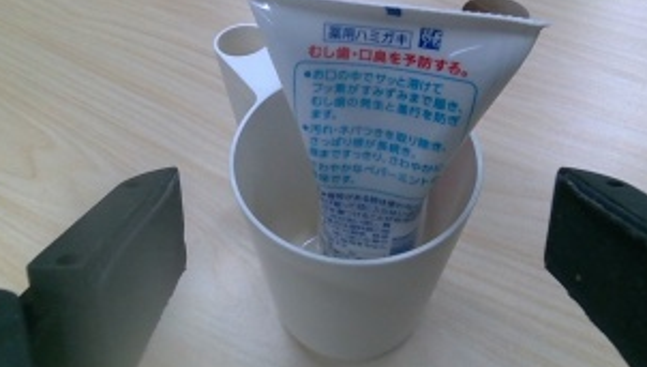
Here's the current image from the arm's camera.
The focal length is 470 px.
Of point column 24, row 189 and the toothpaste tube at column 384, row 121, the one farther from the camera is point column 24, row 189.
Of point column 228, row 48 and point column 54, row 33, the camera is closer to point column 228, row 48.
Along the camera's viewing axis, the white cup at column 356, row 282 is 13 cm out.
